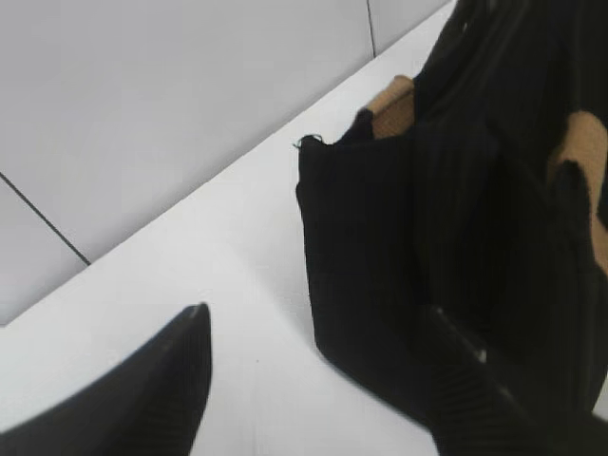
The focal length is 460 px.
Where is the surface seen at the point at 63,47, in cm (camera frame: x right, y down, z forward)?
(-17.5, -12.0, 33.7)

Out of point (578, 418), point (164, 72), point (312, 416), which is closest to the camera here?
point (578, 418)

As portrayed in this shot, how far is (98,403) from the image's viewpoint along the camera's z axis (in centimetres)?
7.5

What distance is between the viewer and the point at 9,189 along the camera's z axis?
36.3 centimetres

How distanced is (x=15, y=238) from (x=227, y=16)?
25.8 centimetres

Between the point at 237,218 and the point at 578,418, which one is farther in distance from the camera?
the point at 237,218

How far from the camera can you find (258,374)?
0.318 metres

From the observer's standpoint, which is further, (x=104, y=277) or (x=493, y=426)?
(x=104, y=277)

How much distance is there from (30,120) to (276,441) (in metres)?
0.285

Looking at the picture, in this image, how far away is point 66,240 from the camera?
0.421 meters

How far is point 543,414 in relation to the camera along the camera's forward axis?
0.073 metres

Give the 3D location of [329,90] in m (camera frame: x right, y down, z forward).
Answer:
(0.025, -0.142, 0.532)

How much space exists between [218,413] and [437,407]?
24.1cm

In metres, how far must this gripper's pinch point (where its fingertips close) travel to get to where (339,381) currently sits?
0.199

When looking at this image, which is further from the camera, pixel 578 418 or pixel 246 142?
pixel 246 142

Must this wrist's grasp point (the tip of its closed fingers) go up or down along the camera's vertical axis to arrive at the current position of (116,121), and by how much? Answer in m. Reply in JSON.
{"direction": "up", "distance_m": 0.111}

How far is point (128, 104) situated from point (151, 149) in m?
0.048

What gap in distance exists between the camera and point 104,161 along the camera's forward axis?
40.3cm

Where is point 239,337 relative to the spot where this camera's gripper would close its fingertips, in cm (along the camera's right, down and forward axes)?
(-5.1, 5.7, 22.0)

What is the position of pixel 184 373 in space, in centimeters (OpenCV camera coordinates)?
(-2.5, 3.3, 9.7)

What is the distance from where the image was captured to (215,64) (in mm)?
422

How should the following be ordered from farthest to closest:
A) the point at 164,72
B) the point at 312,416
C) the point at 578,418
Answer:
the point at 164,72 > the point at 312,416 > the point at 578,418

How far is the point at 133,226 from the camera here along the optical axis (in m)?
0.449

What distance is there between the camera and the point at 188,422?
101mm

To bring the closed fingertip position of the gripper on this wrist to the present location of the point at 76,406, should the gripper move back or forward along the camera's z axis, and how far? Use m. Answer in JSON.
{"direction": "back", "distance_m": 0.046}

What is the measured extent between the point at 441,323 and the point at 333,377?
0.216 m

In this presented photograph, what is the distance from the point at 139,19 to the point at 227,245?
0.190 meters
